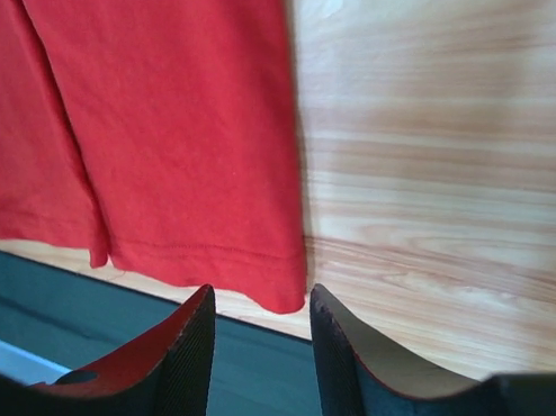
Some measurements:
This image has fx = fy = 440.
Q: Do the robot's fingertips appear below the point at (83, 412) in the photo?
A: no
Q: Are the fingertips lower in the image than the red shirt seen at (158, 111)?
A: yes
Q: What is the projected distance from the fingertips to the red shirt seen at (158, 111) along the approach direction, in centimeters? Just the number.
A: 8.9
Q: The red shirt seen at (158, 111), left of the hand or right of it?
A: left
